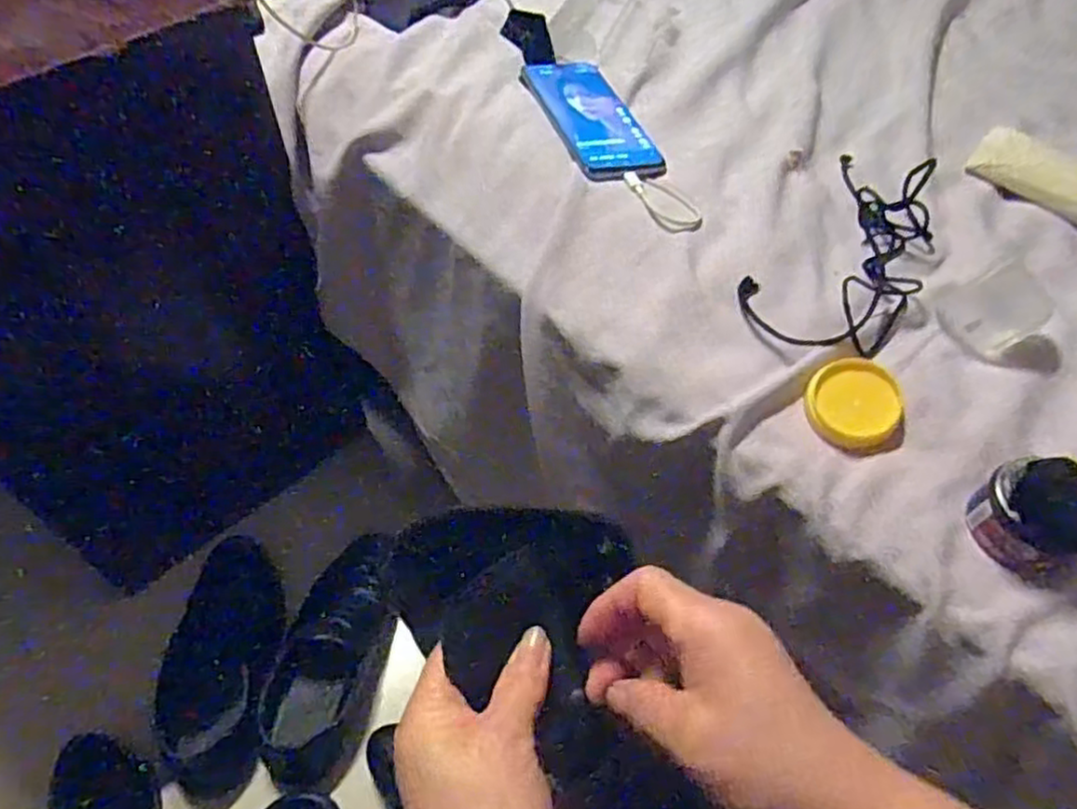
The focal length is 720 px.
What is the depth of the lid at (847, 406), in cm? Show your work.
Opposite edges: (803, 404), (904, 404)
Physical size parallel to the image plane ~ 6.4 cm
Apparent size = 904 - 803 = 101 px
Distance = focal length * physical size / apparent size = 720 * 6.4 / 101 = 45.6 cm
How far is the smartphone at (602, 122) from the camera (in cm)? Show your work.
Opposite edges: (523, 67), (665, 171)
Physical size parallel to the image plane ~ 14.9 cm
Apparent size = sqrt((665 - 523)**2 + (171 - 67)**2) = 176 px
Distance = focal length * physical size / apparent size = 720 * 14.9 / 176 = 61.0 cm
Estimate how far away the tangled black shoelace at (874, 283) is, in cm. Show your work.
Opposite edges: (936, 158), (787, 345)
Physical size parallel to the image plane ~ 17.5 cm
Apparent size = sqrt((936 - 787)**2 + (345 - 158)**2) = 239 px
Distance = focal length * physical size / apparent size = 720 * 17.5 / 239 = 52.7 cm
